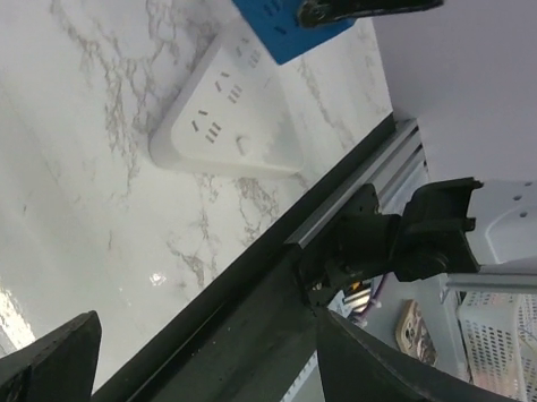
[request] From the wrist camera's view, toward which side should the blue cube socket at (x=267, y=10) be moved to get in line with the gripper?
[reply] left
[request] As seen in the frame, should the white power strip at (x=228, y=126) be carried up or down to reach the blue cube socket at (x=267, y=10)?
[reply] up
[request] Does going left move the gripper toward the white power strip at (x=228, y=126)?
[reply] nope
